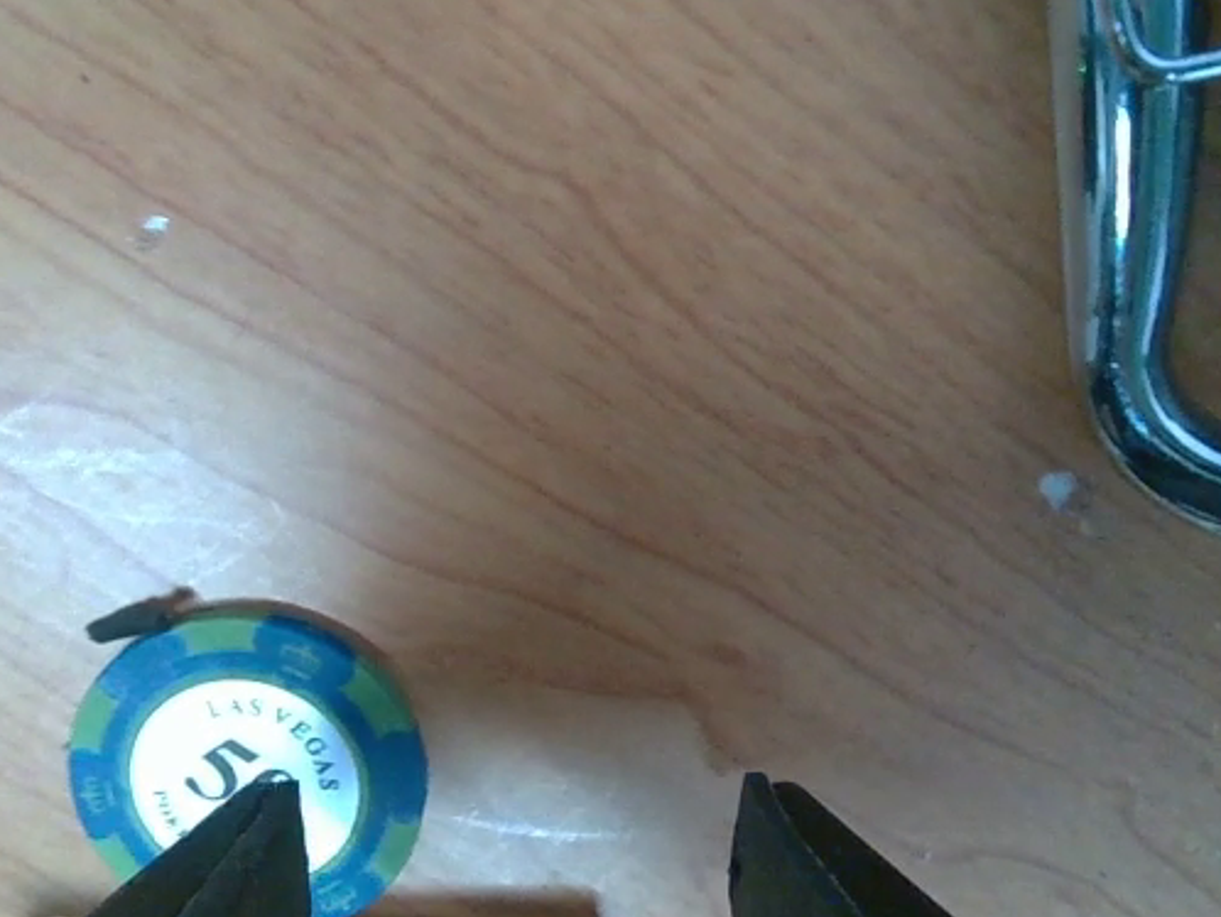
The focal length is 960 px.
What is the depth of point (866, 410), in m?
0.096
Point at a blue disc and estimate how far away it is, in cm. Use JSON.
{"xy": [221, 702], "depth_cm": 10.4}
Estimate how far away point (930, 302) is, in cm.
9.3
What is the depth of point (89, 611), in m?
0.105
